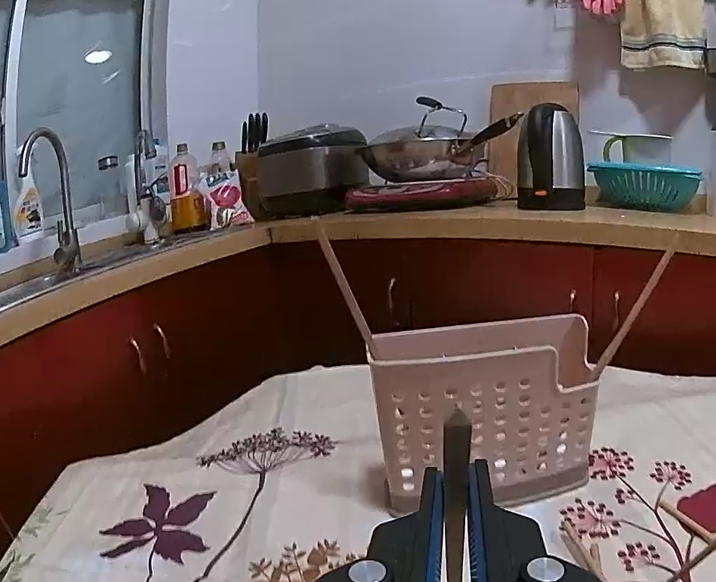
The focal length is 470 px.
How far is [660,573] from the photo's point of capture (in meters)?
0.234

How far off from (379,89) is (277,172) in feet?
1.727

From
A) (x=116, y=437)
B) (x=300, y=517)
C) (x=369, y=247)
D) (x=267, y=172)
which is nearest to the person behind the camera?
(x=300, y=517)

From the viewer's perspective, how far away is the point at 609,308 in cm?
70.5

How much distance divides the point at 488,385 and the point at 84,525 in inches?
16.85

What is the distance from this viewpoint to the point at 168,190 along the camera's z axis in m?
1.306

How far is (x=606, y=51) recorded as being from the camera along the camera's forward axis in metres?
1.043

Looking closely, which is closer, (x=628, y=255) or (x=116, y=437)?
(x=628, y=255)

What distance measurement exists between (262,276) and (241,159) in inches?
19.26

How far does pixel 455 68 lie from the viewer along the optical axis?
4.275 ft

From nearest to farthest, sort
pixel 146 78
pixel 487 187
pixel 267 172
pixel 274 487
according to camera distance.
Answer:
pixel 274 487 < pixel 487 187 < pixel 267 172 < pixel 146 78

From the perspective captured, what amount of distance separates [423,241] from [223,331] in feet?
1.519

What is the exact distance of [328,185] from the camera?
1178 millimetres

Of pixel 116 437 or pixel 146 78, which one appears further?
pixel 146 78

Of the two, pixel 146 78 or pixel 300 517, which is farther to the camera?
pixel 146 78

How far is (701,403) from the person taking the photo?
438mm

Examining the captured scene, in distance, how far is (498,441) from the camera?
333mm

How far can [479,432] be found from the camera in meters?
0.330

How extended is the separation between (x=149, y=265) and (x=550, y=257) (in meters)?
0.720

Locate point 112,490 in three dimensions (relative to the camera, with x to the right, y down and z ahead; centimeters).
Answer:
(-28.9, 20.6, 43.6)

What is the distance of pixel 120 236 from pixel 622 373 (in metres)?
1.348

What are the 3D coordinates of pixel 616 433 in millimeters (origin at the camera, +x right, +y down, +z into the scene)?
(274, 148, 421)

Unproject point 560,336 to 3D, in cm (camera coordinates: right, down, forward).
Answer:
(17.6, 3.7, 37.4)
